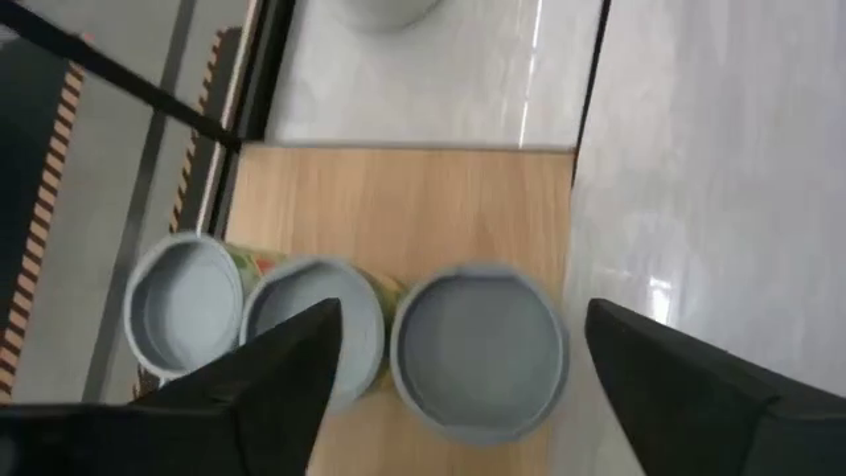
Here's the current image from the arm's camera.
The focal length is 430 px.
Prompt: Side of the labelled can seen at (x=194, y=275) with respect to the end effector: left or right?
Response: left

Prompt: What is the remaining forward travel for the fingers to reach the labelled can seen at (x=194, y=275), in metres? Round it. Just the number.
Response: 0.08

